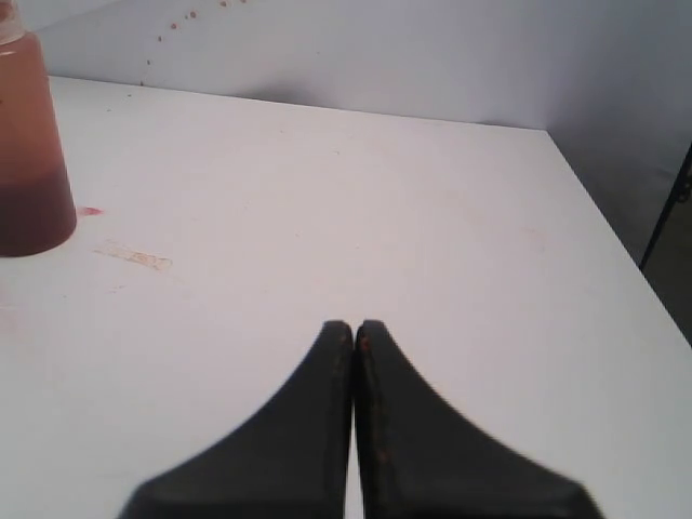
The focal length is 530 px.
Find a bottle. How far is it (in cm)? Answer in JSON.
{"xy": [27, 162], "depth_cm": 37.0}
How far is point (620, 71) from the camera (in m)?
0.666
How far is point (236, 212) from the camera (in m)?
0.480
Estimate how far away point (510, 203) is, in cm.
54.4
